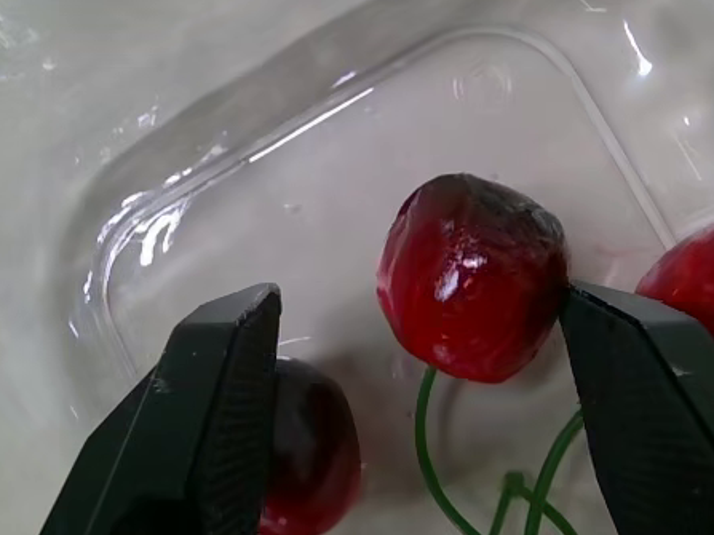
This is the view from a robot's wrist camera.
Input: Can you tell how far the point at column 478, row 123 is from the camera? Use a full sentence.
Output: From the viewpoint of this photo, the point at column 478, row 123 is 11.6 centimetres away.
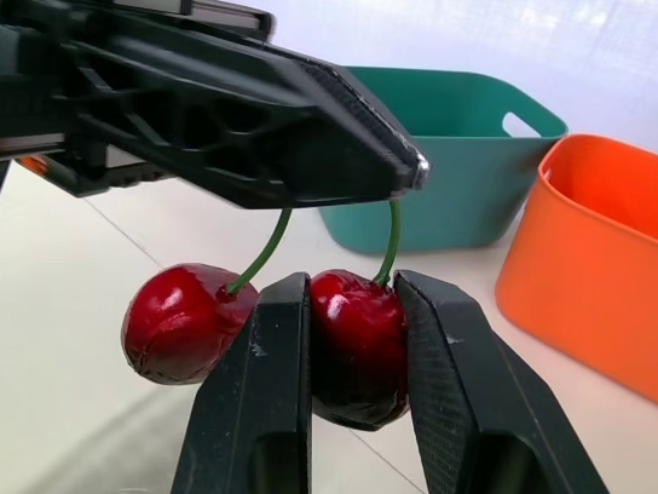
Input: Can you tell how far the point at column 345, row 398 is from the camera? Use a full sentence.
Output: From the viewpoint of this photo, the point at column 345, row 398 is 8.7 centimetres away.
